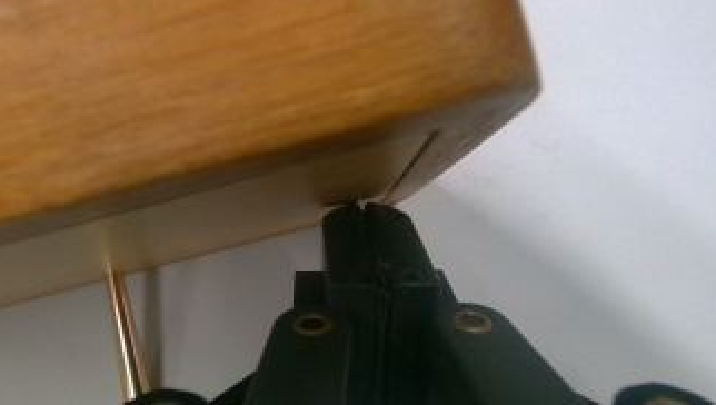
1. How far off is the thin brass rod at (125, 332) from the spot at pixel (468, 245)?
Approximately 0.108 meters.
2. How far off is the spot at pixel (243, 94) from the spot at pixel (590, 168)?
Approximately 0.130 meters.
3. How far off is the spot at pixel (708, 297) from the spot at pixel (708, 127)?
Approximately 0.058 meters.
